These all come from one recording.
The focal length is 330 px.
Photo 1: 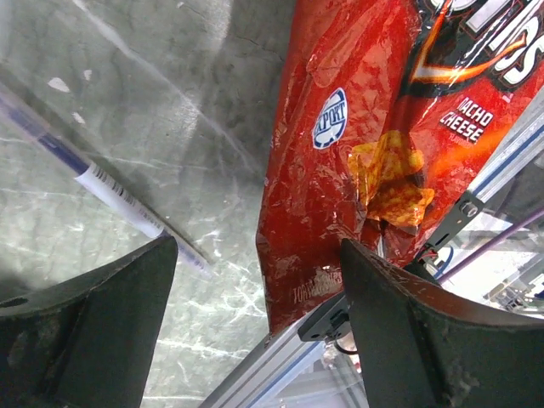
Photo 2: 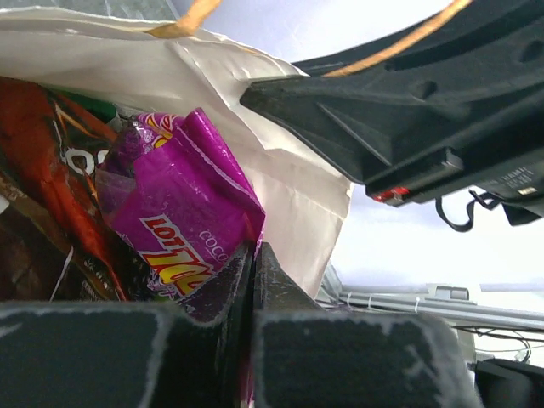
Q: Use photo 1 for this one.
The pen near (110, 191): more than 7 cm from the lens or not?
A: yes
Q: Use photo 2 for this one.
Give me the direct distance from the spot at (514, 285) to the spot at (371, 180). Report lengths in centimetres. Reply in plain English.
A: Between the spot at (514, 285) and the spot at (371, 180), the distance is 65.8 cm.
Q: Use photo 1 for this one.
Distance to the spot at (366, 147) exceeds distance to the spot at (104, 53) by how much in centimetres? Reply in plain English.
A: Along the viewing axis, the spot at (366, 147) lies beyond the spot at (104, 53) by 3.2 cm.
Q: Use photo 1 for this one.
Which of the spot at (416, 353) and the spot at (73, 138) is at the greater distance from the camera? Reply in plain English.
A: Out of the spot at (416, 353) and the spot at (73, 138), the one further from the camera is the spot at (73, 138).
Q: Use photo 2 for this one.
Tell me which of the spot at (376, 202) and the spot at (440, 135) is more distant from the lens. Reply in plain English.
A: Of the spot at (376, 202) and the spot at (440, 135), the camera is farther from the spot at (376, 202).
